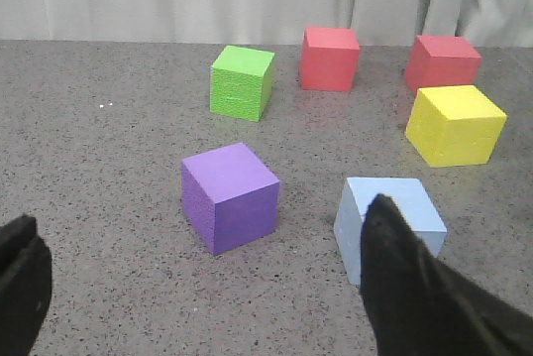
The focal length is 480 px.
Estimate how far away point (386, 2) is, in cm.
69.4
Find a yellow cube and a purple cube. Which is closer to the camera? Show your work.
Yellow cube: at (455, 125), depth ≈ 47.0 cm
Purple cube: at (230, 189), depth ≈ 37.7 cm
Compare the depths: 37.7 < 47.0
Answer: purple cube
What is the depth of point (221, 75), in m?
0.542
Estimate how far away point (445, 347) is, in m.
0.077
